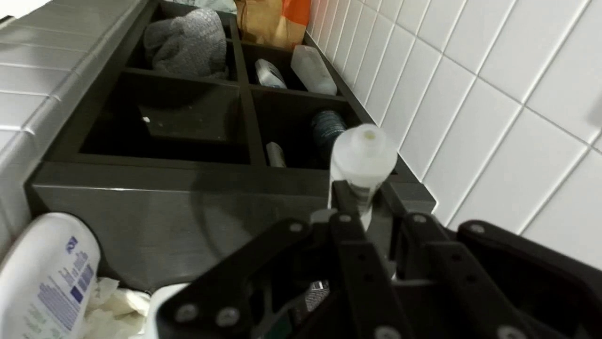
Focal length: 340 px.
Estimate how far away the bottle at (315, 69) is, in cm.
73.9
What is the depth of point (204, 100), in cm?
60.9
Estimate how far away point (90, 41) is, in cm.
56.2
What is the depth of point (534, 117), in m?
0.323
